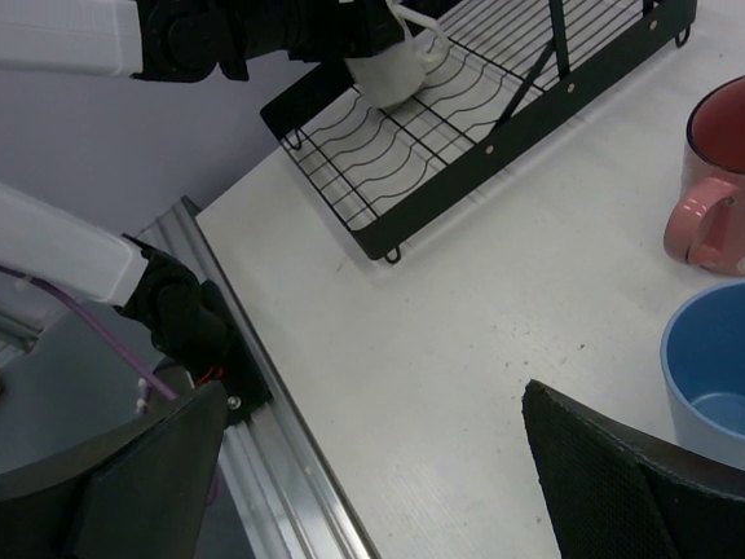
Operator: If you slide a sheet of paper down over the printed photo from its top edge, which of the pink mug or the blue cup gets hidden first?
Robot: The pink mug
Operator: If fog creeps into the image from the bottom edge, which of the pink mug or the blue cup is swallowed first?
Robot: The blue cup
